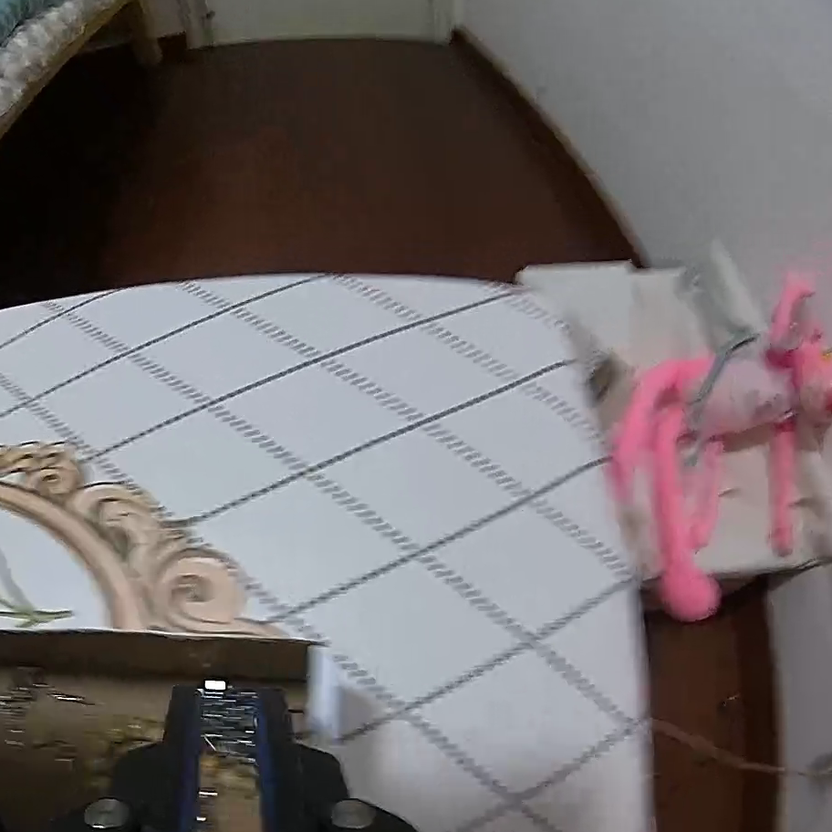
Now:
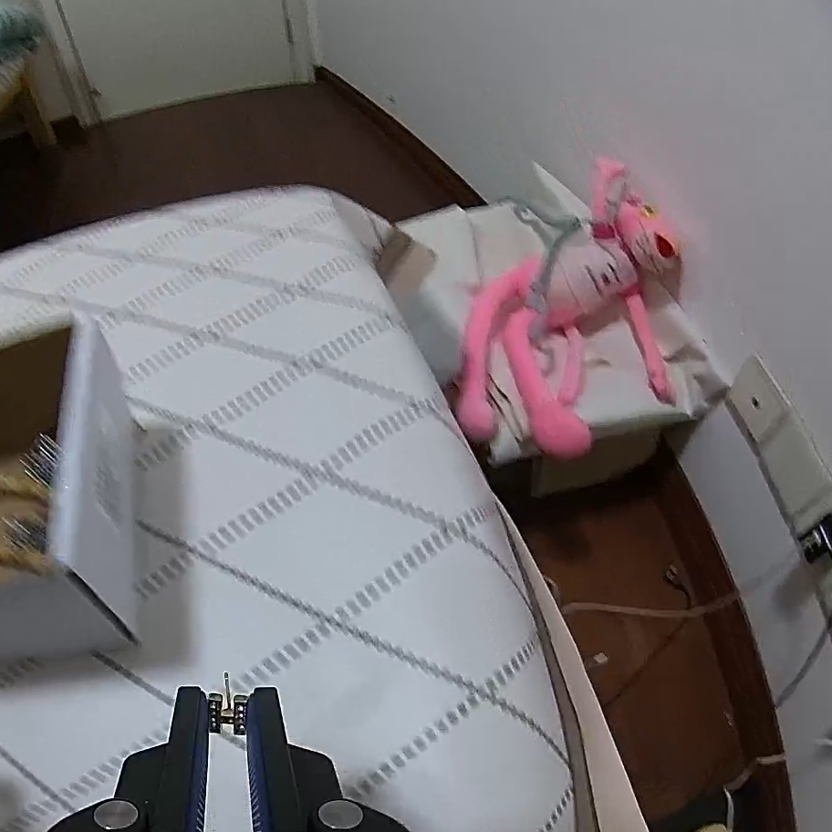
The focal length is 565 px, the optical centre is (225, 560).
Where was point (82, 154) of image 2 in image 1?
[190, 78]
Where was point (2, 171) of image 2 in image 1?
[99, 84]
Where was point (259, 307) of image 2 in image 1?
[488, 520]
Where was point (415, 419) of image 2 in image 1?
[620, 742]
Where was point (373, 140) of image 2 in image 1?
[513, 126]
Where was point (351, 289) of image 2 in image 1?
[591, 516]
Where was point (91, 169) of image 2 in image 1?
[200, 98]
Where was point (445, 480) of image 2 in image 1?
[623, 821]
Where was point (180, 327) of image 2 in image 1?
[389, 526]
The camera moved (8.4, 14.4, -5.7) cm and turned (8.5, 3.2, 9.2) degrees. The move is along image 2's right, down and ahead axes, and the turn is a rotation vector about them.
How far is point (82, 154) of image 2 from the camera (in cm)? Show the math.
In image 1: (190, 78)
Lens distortion: too large to triangulate
Estimated depth ~ 151.3 cm
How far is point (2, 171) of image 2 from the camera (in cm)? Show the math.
In image 1: (99, 84)
Lens distortion: too large to triangulate
Estimated depth ~ 159.3 cm
